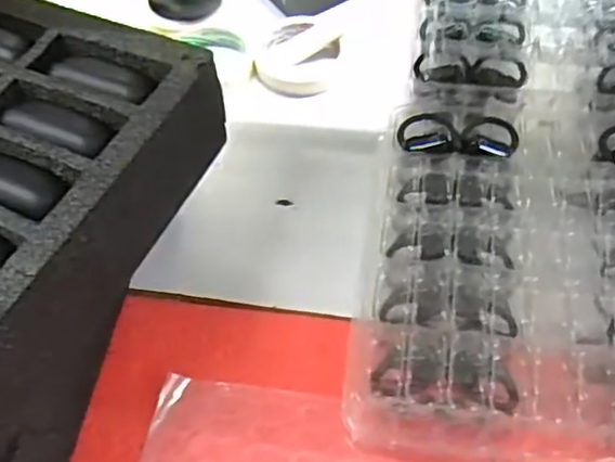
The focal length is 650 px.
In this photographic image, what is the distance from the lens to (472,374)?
403mm

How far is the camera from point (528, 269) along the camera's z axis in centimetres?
43.4

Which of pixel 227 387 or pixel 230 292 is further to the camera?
pixel 230 292

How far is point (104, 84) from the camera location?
43.8cm

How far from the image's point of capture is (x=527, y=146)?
49.5cm

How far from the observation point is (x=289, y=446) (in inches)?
17.09

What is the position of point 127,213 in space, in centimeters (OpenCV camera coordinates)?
(-11.1, -1.1, 40.2)

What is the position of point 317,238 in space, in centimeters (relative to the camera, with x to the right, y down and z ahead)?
(0.8, 0.6, 52.9)

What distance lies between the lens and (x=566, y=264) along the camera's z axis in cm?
43.1

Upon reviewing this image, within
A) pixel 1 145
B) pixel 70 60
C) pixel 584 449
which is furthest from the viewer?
pixel 70 60

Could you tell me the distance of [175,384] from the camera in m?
0.458

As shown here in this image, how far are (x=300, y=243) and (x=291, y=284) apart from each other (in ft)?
0.128

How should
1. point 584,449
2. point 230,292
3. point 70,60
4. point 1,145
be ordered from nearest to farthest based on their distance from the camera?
1. point 584,449
2. point 1,145
3. point 70,60
4. point 230,292

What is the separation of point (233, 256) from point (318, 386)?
13.9 centimetres

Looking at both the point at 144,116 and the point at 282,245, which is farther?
the point at 282,245

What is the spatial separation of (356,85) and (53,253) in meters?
0.380

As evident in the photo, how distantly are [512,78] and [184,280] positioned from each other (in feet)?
1.022

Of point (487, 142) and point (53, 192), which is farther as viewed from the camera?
point (487, 142)

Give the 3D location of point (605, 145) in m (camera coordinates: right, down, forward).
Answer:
(0.220, -0.063, 0.482)

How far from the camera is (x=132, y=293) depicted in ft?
1.698

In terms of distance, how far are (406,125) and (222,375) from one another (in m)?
0.236

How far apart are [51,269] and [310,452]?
205 millimetres

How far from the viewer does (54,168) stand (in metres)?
0.392
